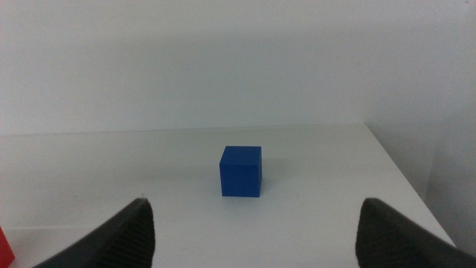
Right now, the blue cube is 0.306 meters from the gripper tips.
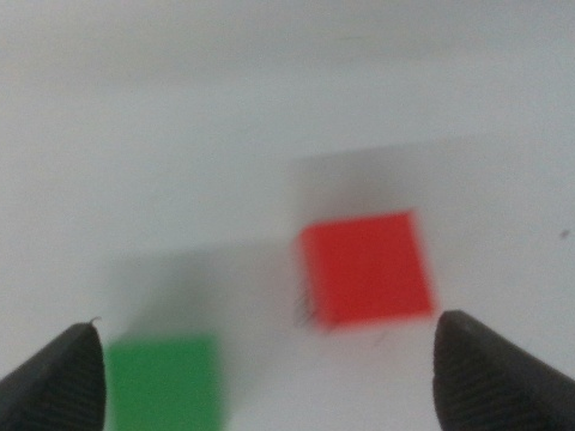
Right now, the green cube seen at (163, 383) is 0.141 meters from the gripper tips.
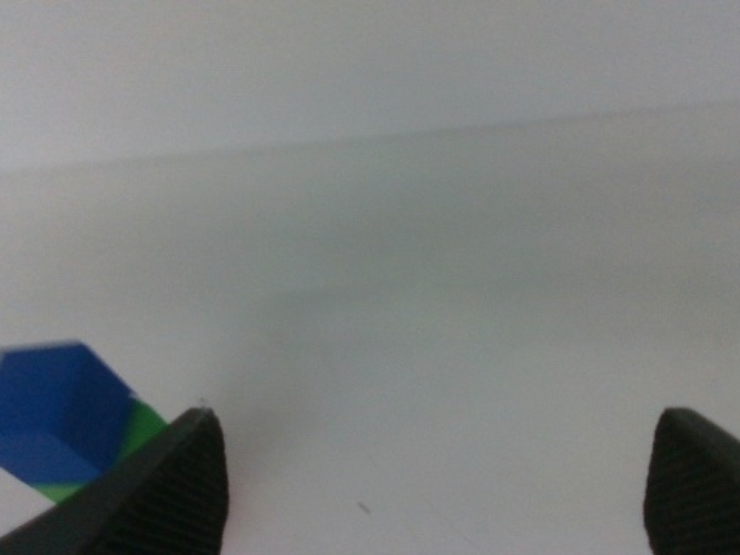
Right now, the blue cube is 0.263 meters from the gripper tips.
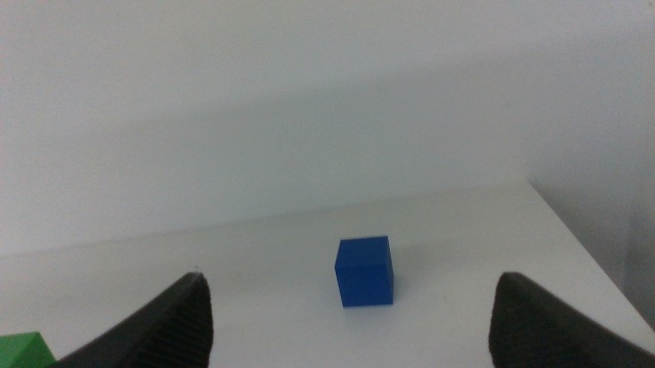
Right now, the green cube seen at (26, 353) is 0.312 meters from the gripper tips.
